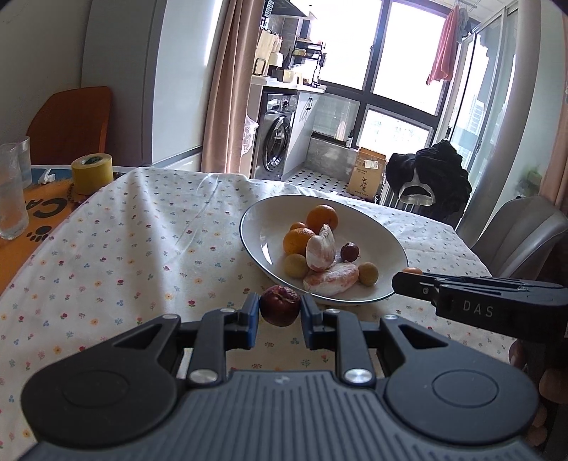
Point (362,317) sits 10.4 inches from the camera.
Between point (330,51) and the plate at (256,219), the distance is 110.9 inches.
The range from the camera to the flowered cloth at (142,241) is 11.0 inches.
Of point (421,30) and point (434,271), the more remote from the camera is point (421,30).
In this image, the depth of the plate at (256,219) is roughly 12.9 inches.
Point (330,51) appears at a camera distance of 89.5 inches.
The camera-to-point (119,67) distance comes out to 27.7 inches.
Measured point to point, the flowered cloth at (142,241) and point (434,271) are 16.2 inches apart.
